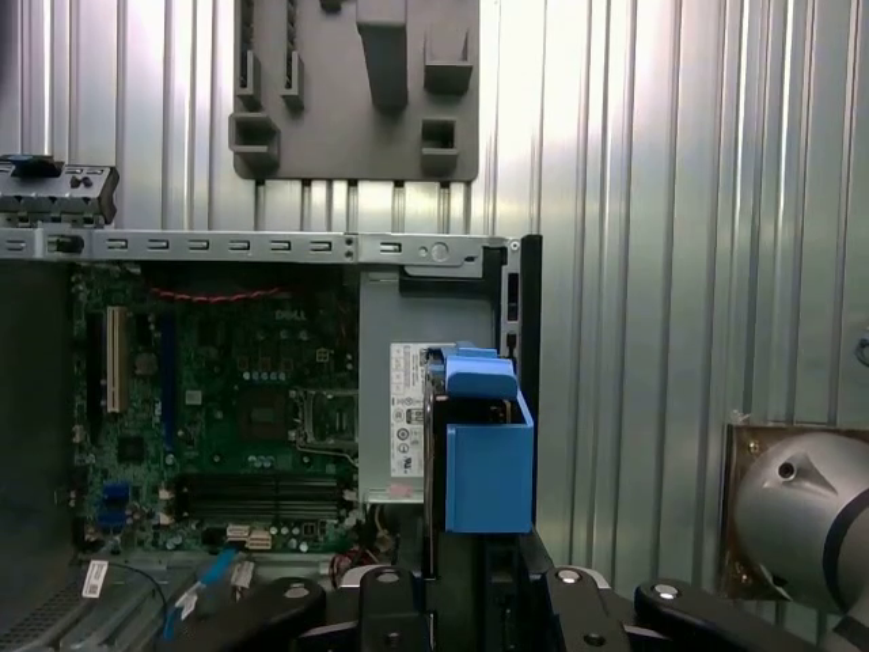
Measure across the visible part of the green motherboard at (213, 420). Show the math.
Real span ≈ 22.2 cm
Endpoints: (213, 548), (215, 282)
Span in pixels = √((215 - 213)² + (548 - 282)²) = 266 px
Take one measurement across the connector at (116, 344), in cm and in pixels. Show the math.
Real span ≈ 8.5 cm
Endpoints: (116, 307), (116, 412)
Span in pixels = 412 - 307 = 105 px
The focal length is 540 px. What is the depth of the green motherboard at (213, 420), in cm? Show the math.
Depth = focal length · real span / span in pixels = 540 · 22.2 / 266 = 45.1 cm
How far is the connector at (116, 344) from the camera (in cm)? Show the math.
Depth = focal length · real span / span in pixels = 540 · 8.5 / 105 = 43.7 cm
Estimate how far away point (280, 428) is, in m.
0.449
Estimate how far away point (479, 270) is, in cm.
29.6
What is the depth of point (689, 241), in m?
0.475
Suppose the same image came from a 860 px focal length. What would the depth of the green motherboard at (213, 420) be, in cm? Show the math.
Depth = focal length · real span / span in pixels = 860 · 22.2 / 266 = 71.8 cm
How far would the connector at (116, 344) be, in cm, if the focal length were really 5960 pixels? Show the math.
Depth = focal length · real span / span in pixels = 5960 · 8.5 / 105 = 482.5 cm
